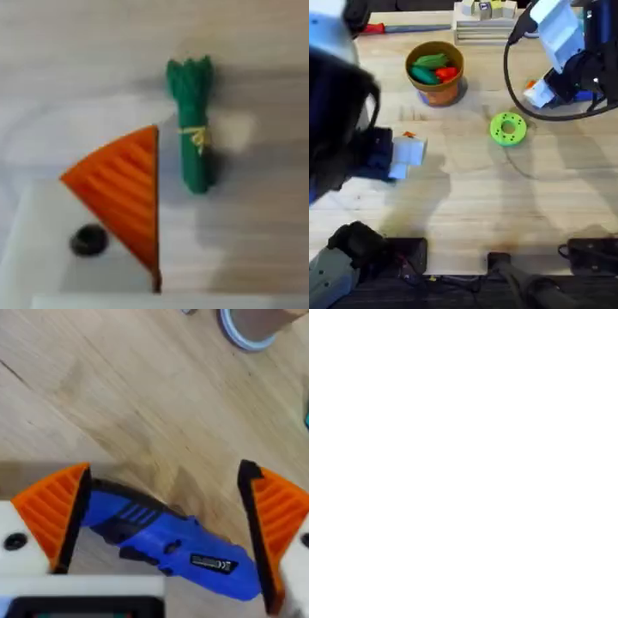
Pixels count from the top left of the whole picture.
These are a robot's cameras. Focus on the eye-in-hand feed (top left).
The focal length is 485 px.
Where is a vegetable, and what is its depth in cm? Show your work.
Pixel: (191, 124)
Edge pixels: (190, 59), (190, 189)
Span in the image = 189 − 59 = 130 px
Real span ≈ 9.4 cm
Depth = focal length × real span ÷ span in the image = 485 × 9.4 ÷ 130 = 35.1 cm
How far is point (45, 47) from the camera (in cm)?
39.0
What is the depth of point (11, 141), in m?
0.396
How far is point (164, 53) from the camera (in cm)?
37.5
